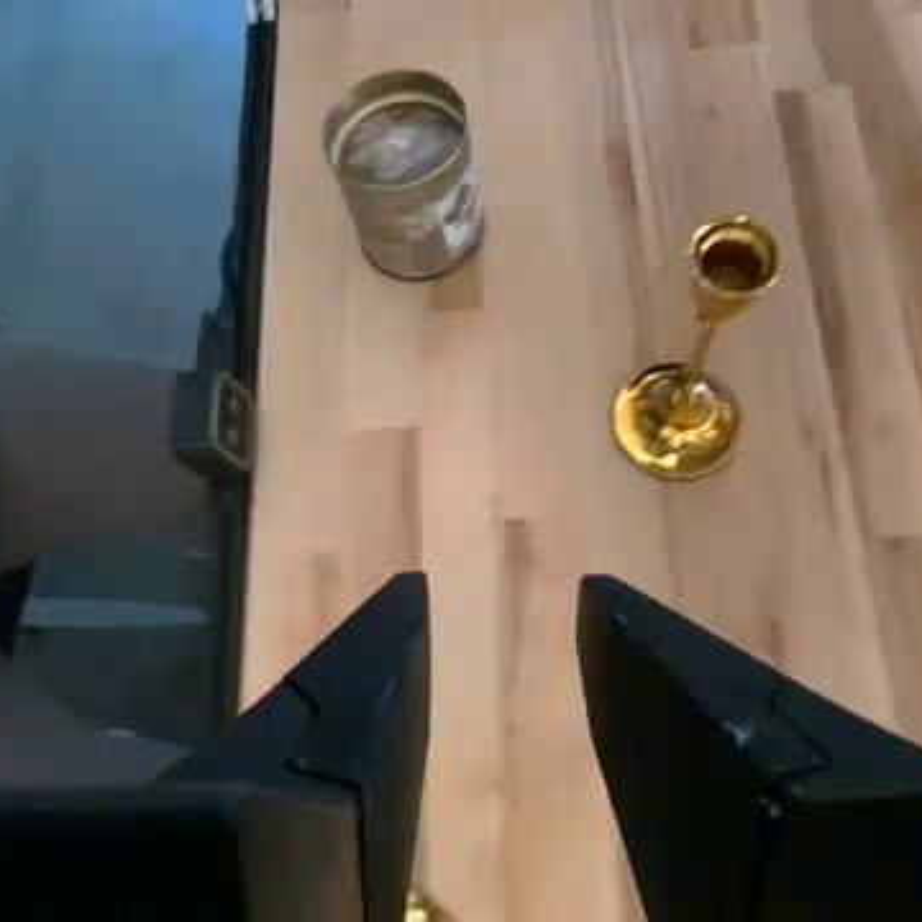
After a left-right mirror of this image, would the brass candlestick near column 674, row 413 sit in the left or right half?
left

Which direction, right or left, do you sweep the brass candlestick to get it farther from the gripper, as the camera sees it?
right

